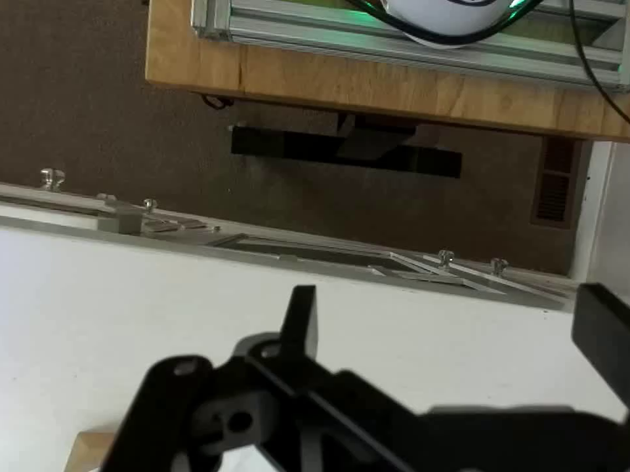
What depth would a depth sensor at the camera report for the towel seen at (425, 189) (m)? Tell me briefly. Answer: I'd need a view that shows the towel, and this one doesn't.
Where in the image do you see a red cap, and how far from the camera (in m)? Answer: I don't see a red cap.
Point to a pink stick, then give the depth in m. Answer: This photo doesn't show any pink stick.
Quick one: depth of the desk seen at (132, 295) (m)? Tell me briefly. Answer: Measured from the camera, the desk seen at (132, 295) is 0.321 meters away.
